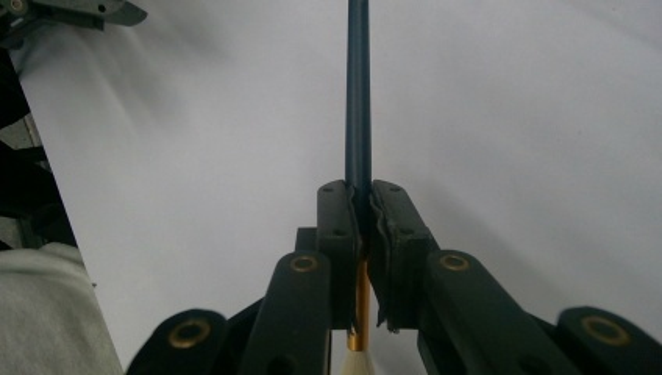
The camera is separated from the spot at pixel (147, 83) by 21.7cm.
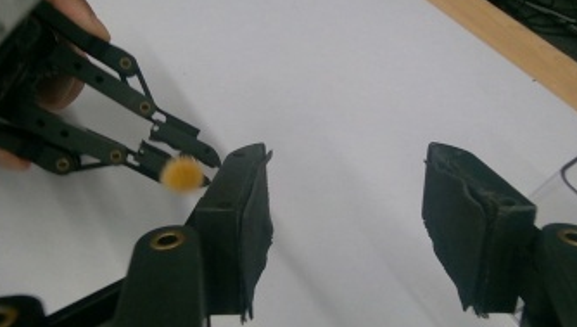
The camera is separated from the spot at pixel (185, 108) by 29.5cm.
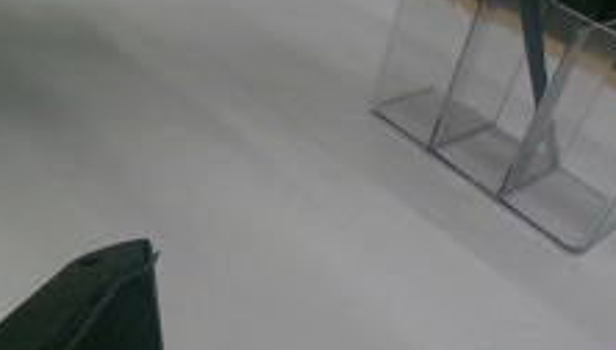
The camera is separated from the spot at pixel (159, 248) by 20.6cm.
